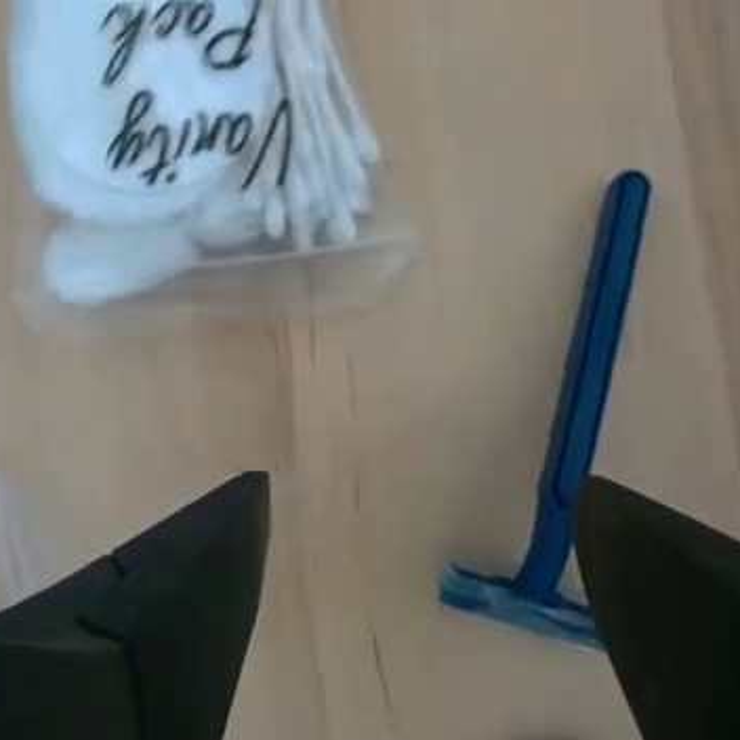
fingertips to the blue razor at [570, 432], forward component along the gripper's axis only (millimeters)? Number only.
49
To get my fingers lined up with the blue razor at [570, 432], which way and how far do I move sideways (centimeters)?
right by 3.6
